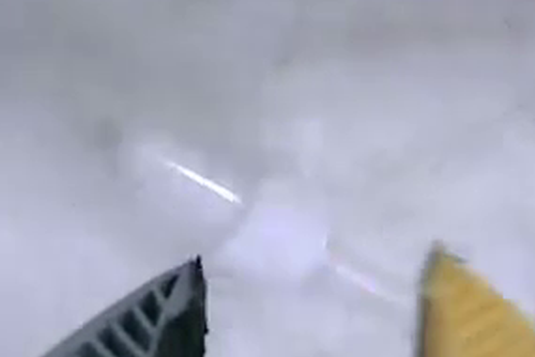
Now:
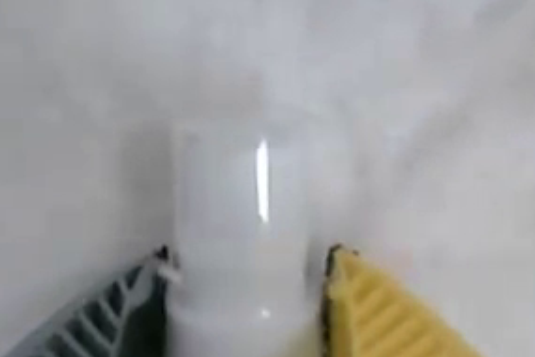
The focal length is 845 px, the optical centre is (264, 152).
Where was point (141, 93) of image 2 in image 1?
[130, 200]
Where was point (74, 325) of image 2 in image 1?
on the gripper
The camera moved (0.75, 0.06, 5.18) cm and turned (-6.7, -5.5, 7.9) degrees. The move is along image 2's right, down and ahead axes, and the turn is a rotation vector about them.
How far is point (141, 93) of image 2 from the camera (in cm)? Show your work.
Match in image 1: (130, 200)
Lens distortion: small
With the camera's turn undone = (130, 200) rotated by (6.7, 5.5, -7.9) degrees = (213, 114)
Disparity in x = 213 − 141 = 72 px
Pixels from centre = 213 − 264 = -51 px
Depth = (focal length × move right − pixels from centre × move ahead) ÷ disparity = (845 × 0.75 − (-51) × 5.18) ÷ 72 = (633.75 − (-264.18)) ÷ 72 = 897.93 ÷ 72 = 12.5 cm
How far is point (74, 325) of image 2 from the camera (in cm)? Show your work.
Match in image 1: it moves with the camera, so can't triangulate
Estimated depth ≈ 11.1 cm
